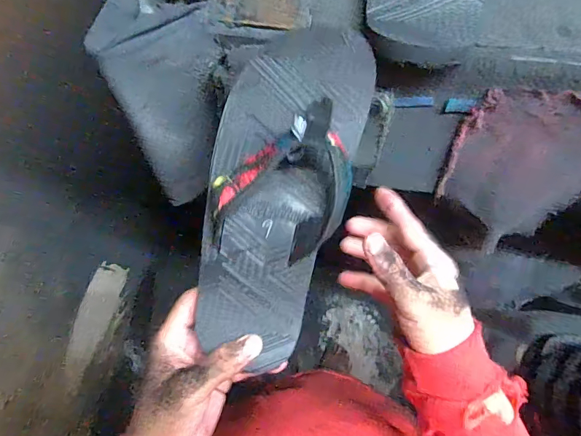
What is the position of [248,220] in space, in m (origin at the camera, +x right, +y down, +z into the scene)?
(-0.032, 0.002, 0.310)

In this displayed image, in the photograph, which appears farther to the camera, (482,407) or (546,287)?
(546,287)

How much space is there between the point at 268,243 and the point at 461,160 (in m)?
0.211

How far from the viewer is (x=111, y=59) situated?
13.37 inches

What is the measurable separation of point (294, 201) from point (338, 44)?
0.128 m

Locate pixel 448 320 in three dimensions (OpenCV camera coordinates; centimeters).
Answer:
(11.5, 7.4, 29.4)

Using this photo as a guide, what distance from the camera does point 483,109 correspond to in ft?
1.115

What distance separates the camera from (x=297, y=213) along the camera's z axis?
1.013ft

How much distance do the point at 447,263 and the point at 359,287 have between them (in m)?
0.094

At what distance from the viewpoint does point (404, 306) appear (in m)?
0.295

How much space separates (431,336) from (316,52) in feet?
0.757

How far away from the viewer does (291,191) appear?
1.007 feet

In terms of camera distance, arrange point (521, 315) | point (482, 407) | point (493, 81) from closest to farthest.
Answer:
1. point (482, 407)
2. point (493, 81)
3. point (521, 315)

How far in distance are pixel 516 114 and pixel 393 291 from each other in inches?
7.51

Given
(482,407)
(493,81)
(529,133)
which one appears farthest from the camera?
(529,133)

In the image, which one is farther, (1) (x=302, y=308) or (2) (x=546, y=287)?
(2) (x=546, y=287)

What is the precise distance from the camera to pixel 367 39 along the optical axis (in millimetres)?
312

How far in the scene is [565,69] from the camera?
310mm

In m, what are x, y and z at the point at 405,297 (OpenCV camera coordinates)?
(0.083, 0.057, 0.294)

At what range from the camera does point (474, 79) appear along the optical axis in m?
0.325

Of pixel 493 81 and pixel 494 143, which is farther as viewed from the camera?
pixel 494 143

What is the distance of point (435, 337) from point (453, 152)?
7.14 inches

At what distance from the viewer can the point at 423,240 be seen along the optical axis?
328 mm
